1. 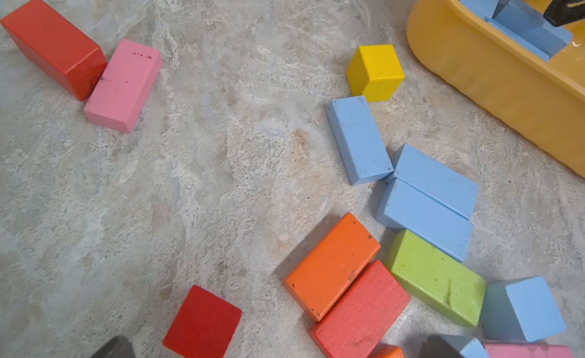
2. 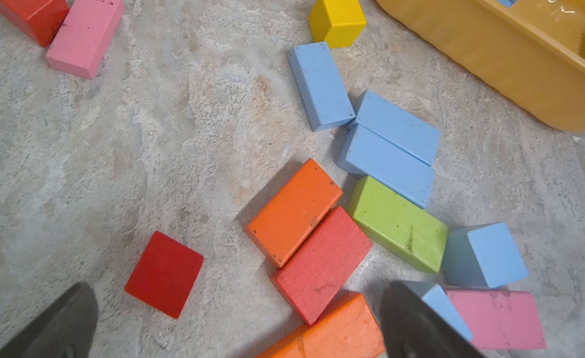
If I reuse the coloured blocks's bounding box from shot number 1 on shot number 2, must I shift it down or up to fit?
Up.
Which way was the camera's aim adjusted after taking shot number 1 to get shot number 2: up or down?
Down.
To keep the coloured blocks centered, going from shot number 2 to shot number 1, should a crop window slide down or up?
Down.
